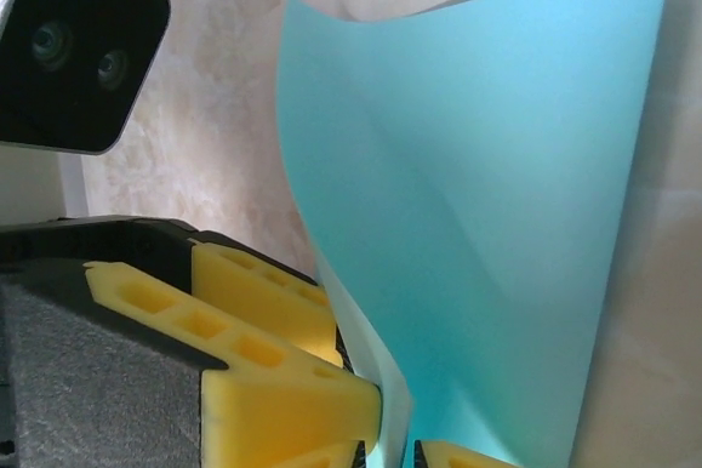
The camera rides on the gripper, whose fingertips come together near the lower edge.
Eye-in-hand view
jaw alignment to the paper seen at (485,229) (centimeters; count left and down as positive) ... -2.0, -4.0
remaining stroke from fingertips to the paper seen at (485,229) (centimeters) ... 2.5
